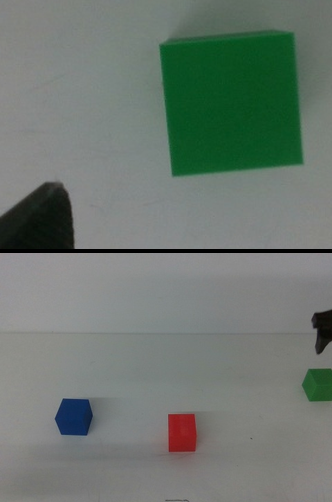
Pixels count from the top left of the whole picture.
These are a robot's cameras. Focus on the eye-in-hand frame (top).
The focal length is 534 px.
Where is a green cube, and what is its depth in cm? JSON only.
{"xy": [231, 104], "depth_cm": 19.6}
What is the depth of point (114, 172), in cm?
25.0
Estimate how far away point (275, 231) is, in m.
0.25
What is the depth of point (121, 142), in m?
0.25
